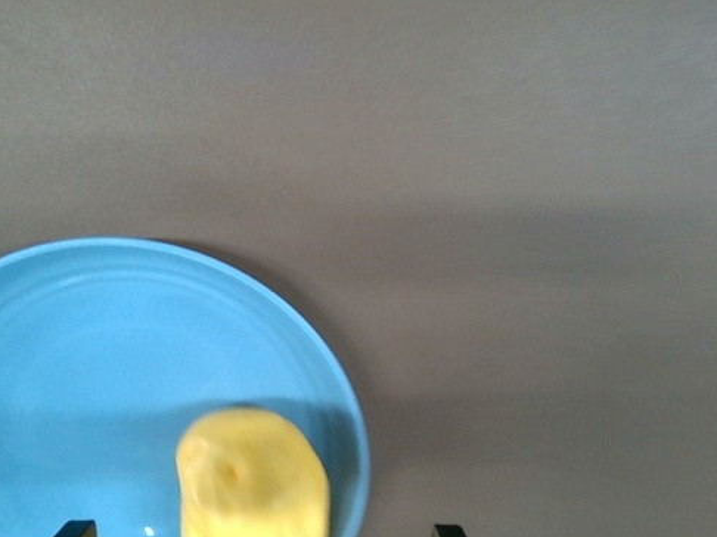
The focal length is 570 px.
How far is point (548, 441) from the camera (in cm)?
26.9
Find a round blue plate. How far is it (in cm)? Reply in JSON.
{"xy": [25, 402], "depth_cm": 24.8}
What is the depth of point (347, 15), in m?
0.214
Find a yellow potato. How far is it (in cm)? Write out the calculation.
Location: (255, 512)
Endpoints: (181, 519), (330, 509)
Span in the image = sqrt((330 - 181)^2 + (519 - 509)^2) = 149 px
Physical span ≈ 5.9 cm
Distance = focal length * physical span / span in the image = 570 * 5.9 / 149 = 22.6 cm
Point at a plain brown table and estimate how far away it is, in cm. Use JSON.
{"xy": [540, 195], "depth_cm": 23.6}
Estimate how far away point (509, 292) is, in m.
0.248
